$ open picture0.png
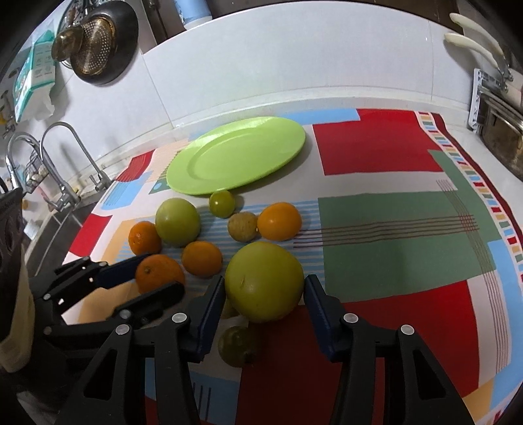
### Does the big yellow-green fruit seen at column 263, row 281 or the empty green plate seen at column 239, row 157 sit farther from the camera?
empty green plate

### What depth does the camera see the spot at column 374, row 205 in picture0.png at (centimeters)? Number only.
17.7

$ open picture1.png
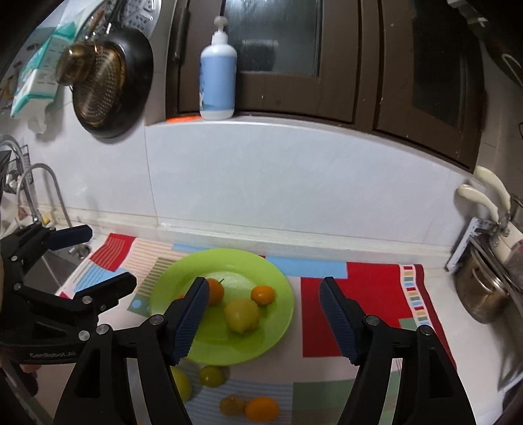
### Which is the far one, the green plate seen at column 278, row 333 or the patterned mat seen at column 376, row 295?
patterned mat

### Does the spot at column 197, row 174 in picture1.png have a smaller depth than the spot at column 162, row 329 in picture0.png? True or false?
false

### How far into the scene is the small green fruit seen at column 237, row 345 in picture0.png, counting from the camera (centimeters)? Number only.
10.4

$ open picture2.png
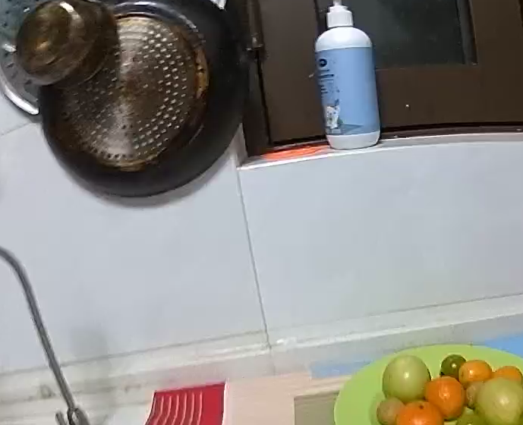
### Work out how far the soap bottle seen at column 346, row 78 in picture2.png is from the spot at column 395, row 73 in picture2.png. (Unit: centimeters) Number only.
9.4

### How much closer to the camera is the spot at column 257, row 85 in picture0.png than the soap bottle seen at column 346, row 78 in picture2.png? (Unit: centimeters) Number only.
15.5

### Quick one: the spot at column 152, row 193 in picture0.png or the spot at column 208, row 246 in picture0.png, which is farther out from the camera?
spot at column 152, row 193 in picture0.png

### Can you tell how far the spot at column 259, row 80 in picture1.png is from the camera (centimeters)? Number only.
28.9

